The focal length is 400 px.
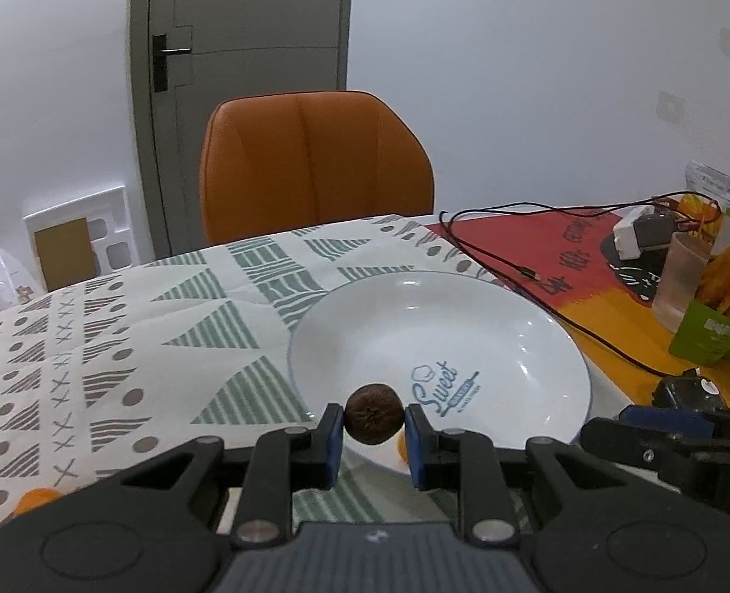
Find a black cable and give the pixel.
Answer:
[543, 303]

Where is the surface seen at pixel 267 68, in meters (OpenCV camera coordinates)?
(-0.389, -0.903, 1.380)

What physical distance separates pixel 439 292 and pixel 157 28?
4.881ft

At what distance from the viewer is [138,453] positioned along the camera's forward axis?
20.9 cm

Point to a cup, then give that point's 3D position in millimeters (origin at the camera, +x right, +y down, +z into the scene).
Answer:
(684,282), at (336, -20, 326)

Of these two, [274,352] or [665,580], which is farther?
[274,352]

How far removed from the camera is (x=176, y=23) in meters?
1.108

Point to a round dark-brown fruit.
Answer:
(374, 414)

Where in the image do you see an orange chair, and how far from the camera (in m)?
[316, 163], 0.743 m

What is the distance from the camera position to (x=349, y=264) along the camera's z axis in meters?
0.415

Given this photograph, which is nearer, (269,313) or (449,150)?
(269,313)

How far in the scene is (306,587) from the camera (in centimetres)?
4.5

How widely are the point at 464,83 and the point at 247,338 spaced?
1013 mm

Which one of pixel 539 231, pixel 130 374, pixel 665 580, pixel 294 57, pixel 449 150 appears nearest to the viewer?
pixel 665 580

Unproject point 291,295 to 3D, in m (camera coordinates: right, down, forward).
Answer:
(-0.067, -0.002, 0.361)

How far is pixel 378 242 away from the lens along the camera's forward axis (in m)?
0.469

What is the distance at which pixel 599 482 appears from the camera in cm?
7.0

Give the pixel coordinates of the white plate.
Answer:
[516,336]

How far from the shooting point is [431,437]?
0.106 metres

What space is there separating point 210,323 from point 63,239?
1.396 metres

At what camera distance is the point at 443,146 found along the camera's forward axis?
1169mm

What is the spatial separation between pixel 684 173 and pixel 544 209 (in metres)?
0.299
